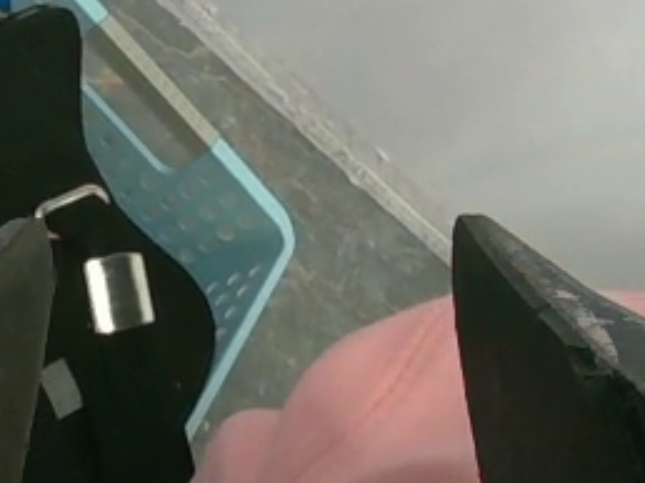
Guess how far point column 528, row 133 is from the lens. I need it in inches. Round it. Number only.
25
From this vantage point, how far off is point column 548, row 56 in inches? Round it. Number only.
23
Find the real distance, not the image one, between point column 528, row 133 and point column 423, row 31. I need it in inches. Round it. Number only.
4
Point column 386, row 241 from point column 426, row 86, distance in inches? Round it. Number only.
5
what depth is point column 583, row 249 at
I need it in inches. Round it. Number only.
27
